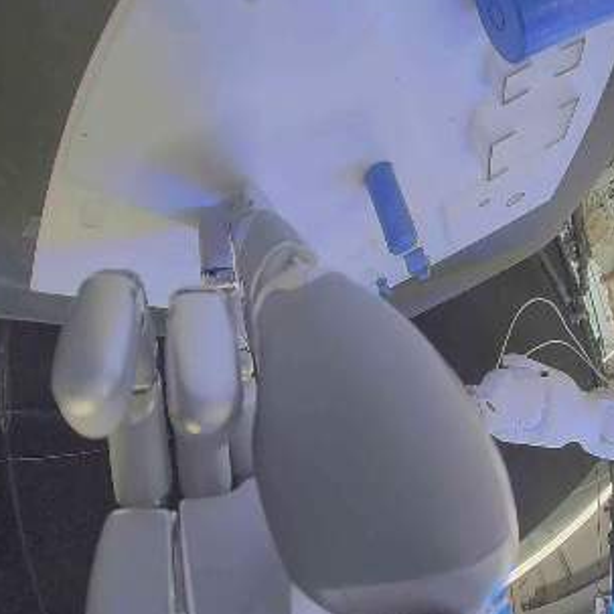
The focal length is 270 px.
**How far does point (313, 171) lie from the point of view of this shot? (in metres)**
approximately 0.141m

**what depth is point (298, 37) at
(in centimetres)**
approximately 7.8cm

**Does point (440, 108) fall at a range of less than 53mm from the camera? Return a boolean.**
false

